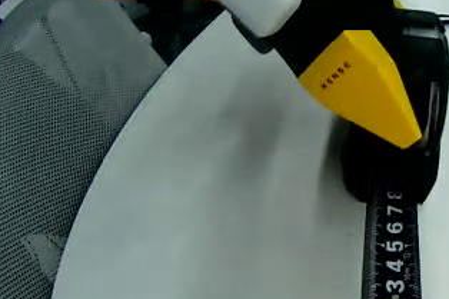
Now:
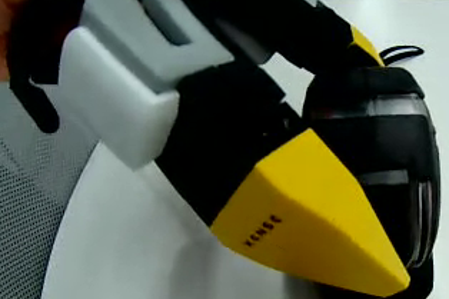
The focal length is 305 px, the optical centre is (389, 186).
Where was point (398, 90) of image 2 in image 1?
[426, 24]
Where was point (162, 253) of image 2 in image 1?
[218, 156]
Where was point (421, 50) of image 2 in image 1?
out of view
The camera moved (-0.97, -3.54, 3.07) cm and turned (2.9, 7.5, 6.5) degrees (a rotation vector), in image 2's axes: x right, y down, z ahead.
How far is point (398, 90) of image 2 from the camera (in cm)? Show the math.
Match in image 1: (426, 24)
Lens distortion: too large to triangulate
Depth by eye ≈ 9.4 cm
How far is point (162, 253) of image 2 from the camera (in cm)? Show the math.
Match in image 1: (218, 156)
Lens distortion: too large to triangulate
Depth by eye ≈ 13.7 cm
